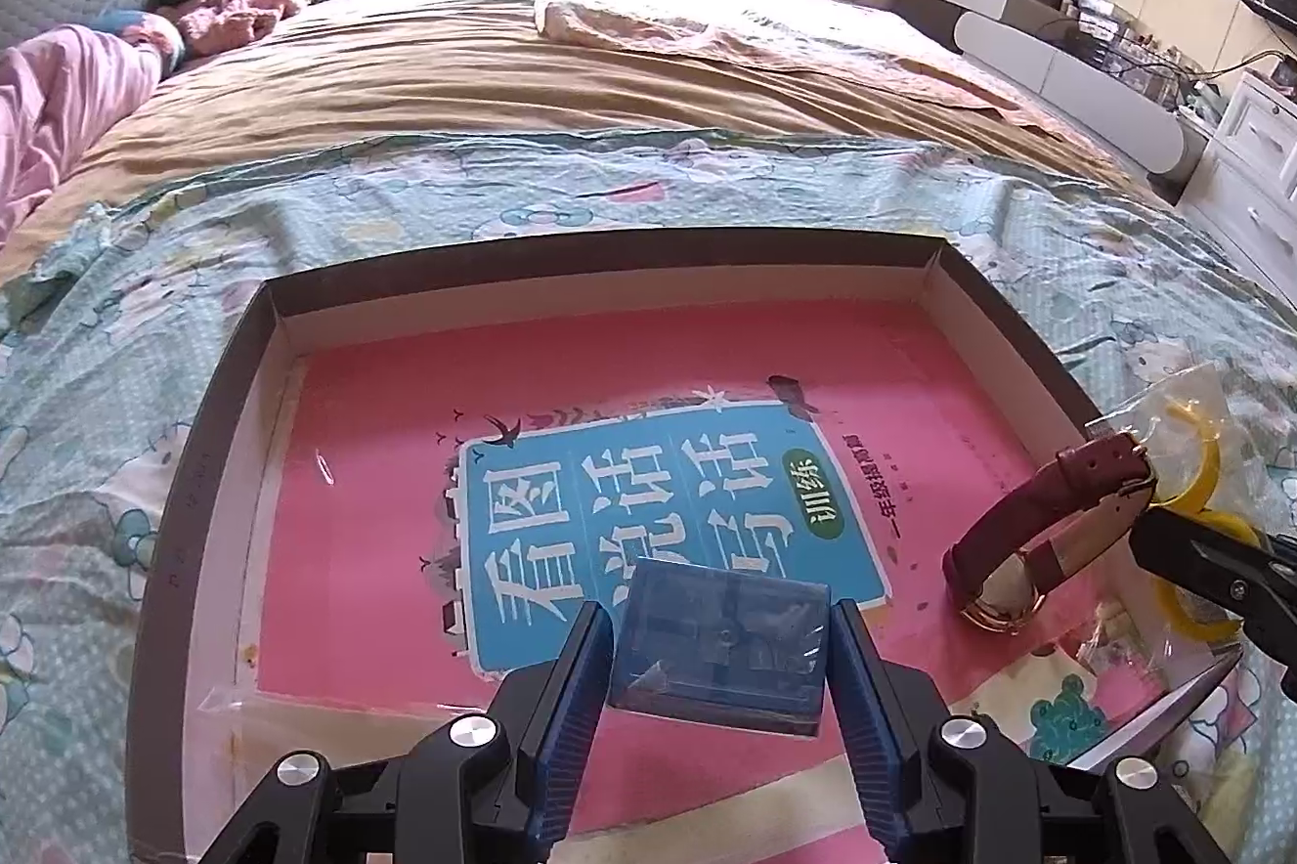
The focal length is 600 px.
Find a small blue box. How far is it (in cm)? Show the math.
Pixel: (717, 647)
Edges: (712, 724), (733, 572)
Span in the image = √((733 − 712)² + (724 − 572)²) = 153 px
Physical span ≈ 3.1 cm
Depth = focal length × physical span ÷ span in the image = 600 × 3.1 ÷ 153 = 12.2 cm
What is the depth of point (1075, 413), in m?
0.21
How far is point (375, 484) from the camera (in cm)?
17.2
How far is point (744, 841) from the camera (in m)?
0.13
